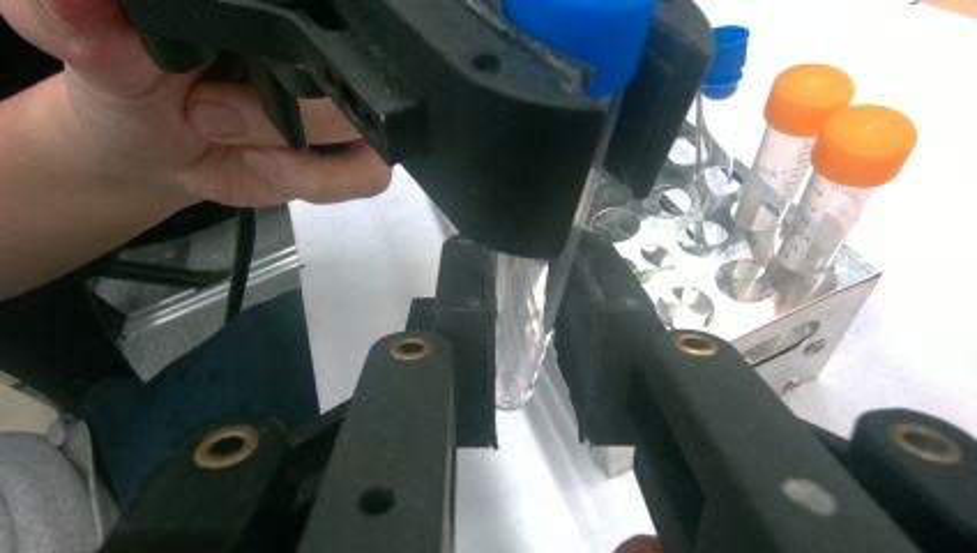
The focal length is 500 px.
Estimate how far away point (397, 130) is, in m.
0.06
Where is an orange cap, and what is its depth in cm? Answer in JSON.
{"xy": [812, 91], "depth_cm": 13.9}
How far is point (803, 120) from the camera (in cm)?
14.0
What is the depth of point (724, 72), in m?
0.17
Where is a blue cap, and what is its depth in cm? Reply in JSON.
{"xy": [724, 74], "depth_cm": 16.5}
